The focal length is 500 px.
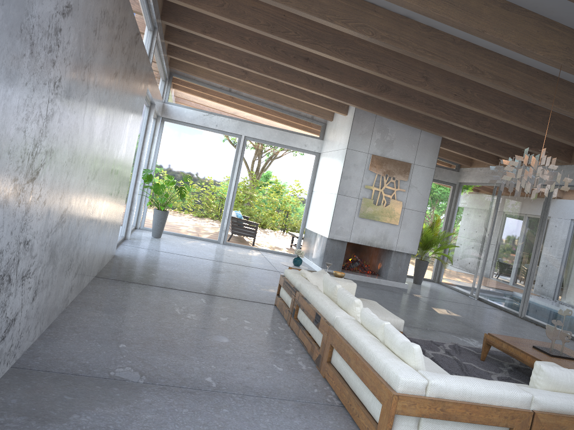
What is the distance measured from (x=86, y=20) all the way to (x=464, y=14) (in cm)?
359

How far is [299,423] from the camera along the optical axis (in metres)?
3.28

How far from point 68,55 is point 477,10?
3.92 metres

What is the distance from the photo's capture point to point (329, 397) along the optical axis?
150 inches

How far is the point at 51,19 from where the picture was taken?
2693mm

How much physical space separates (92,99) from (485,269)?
9965 mm

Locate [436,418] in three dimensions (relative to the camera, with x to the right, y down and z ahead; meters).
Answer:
(0.92, 1.25, 3.04)

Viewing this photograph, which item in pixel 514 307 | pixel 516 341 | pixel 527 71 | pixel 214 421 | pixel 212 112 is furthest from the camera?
pixel 212 112

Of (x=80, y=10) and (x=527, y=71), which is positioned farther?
(x=527, y=71)

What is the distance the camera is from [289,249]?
12.5 meters

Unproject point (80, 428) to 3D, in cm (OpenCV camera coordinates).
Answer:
(-111, 115, 268)

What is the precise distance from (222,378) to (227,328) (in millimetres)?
1331

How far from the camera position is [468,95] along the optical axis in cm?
759

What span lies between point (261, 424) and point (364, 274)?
801cm

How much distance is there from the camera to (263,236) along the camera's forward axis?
12.3 metres

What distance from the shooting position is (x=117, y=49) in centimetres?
473

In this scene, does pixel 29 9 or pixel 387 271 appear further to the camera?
pixel 387 271

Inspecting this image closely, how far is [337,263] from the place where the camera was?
1063 cm

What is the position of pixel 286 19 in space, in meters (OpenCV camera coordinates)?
(-0.01, -2.74, 6.96)

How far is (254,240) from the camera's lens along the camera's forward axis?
12.3 meters

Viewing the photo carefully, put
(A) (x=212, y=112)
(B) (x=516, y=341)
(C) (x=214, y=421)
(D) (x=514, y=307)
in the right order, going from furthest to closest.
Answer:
(A) (x=212, y=112) → (D) (x=514, y=307) → (B) (x=516, y=341) → (C) (x=214, y=421)

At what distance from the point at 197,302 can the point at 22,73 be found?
154 inches

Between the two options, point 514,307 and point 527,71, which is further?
point 514,307
